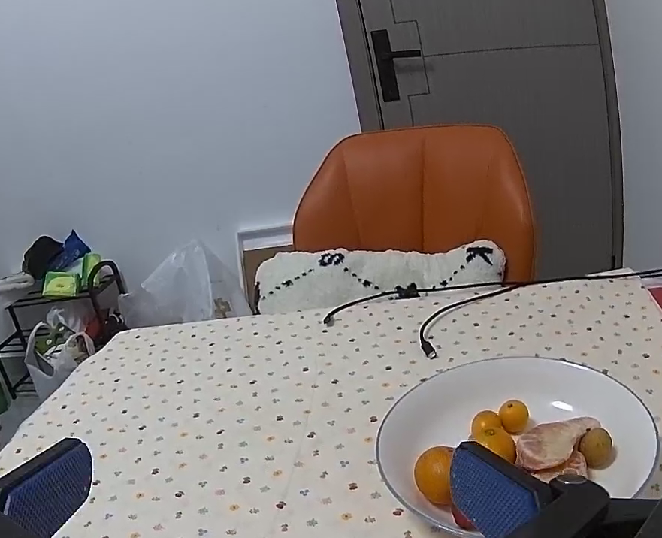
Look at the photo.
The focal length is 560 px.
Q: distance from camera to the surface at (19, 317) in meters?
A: 2.05 m.
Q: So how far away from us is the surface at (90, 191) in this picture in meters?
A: 1.98 m.
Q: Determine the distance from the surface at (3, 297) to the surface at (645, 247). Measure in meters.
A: 2.29 m.
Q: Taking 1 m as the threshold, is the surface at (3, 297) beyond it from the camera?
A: Yes.
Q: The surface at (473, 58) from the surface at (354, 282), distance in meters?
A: 1.07 m.
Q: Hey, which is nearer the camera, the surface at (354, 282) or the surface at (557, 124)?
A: The surface at (354, 282).
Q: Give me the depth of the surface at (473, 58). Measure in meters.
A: 1.68 m.
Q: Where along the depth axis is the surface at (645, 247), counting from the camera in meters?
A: 1.60 m.
